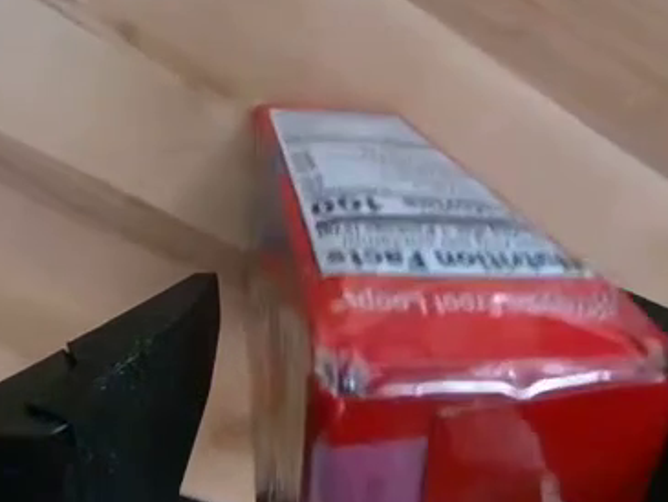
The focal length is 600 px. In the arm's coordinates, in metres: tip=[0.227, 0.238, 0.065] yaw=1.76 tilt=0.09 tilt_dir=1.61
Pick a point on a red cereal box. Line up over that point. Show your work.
Red cereal box: at (469, 376)
Where the gripper would land: (396, 293)
Offset right in the image ≈ -0.002 m
Offset up in the image ≈ 0.019 m, ignoring height (the point only appears below the landing spot because of the viewpoint)
Image right, in the arm's axes = (cos(yaw), sin(yaw)) = (cos(1.76), sin(1.76)) = (-0.188, 0.982)
Image up, in the arm's axes = (-sin(yaw), cos(yaw)) = (-0.982, -0.188)
Move = offset right * image right + offset up * image up = -0.002 * (-0.188, 0.982) + 0.019 * (-0.982, -0.188) = (-0.018, -0.006) m
New position = tip + move = (0.227, 0.238) + (-0.018, -0.006) = (0.209, 0.232) m
Distance to move = sqrt((-0.018)^2 + (-0.006)^2) = 0.019 m
Lined up to begin with (within 0.02 m)? 0.019 < 0.02, so yes
